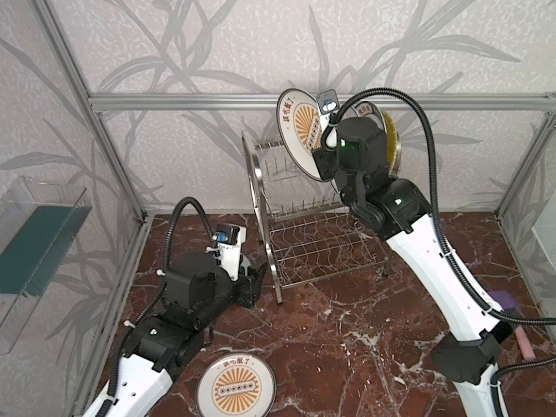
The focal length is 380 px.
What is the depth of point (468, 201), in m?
1.273
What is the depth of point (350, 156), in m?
0.526
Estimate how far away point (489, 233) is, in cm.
119.3
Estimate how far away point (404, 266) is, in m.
1.109
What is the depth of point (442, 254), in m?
0.521
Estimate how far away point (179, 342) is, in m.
0.506
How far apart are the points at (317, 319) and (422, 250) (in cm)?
52.4
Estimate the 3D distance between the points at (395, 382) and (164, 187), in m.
0.888
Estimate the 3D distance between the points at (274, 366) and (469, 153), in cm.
82.3
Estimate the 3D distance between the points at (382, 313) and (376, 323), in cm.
3.8
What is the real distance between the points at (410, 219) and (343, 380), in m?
0.515
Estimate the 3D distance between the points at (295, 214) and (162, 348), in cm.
38.2
